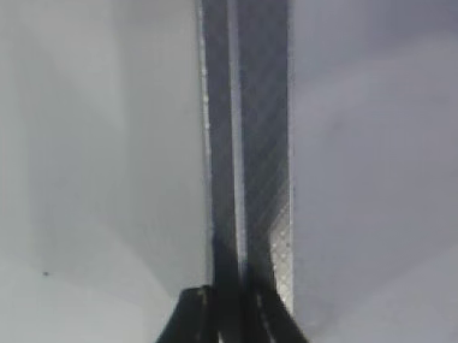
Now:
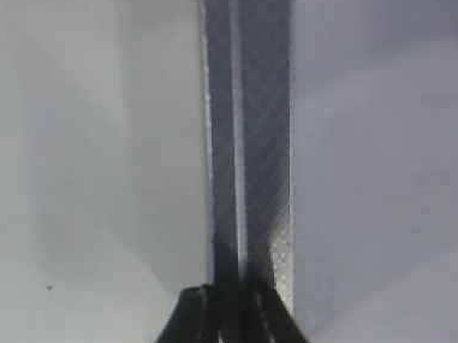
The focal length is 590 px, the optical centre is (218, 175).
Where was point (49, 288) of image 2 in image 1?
[47, 286]
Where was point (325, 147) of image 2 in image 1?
[324, 144]
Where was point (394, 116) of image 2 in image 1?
[395, 112]
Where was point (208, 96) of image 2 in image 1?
[206, 93]
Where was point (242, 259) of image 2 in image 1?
[241, 260]
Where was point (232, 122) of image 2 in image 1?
[230, 119]
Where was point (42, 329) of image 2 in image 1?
[40, 327]
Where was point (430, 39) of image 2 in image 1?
[432, 34]
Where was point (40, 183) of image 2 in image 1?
[36, 180]
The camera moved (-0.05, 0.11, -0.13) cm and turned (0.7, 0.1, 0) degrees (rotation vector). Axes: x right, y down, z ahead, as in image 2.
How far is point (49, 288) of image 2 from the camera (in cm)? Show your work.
Match in image 1: (47, 286)
Lens distortion: small
Without the rotation = (47, 286) rotated by (-0.7, -0.1, 0) degrees = (45, 294)
Disparity in y = 294 − 288 = 6 px, too small to triangulate
Estimated depth ≈ 13.2 cm
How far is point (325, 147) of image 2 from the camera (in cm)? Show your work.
Match in image 1: (324, 144)
Lens distortion: small
Without the rotation = (324, 144) rotated by (-0.7, -0.1, 0) degrees = (323, 151)
Disparity in y = 151 − 147 = 4 px, too small to triangulate
Estimated depth ≈ 12.7 cm
